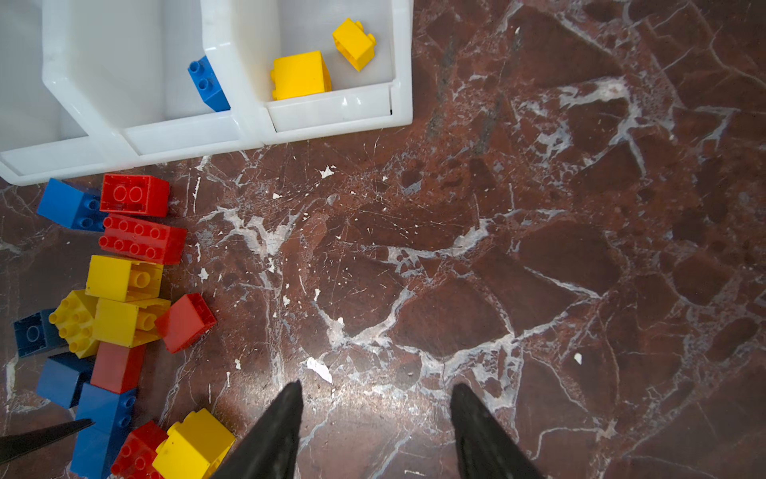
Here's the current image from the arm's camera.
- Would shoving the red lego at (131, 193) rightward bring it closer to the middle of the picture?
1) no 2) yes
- 2) yes
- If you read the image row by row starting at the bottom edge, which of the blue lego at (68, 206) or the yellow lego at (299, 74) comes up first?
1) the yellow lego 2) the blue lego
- 2) the blue lego
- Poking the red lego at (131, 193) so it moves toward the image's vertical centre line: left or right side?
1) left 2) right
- 1) left
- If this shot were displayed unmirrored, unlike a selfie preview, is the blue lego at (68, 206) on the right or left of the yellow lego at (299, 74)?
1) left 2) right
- 1) left
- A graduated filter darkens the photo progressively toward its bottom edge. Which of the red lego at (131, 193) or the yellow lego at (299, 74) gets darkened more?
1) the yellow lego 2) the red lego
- 2) the red lego
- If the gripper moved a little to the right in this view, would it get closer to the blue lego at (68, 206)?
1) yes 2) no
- 2) no
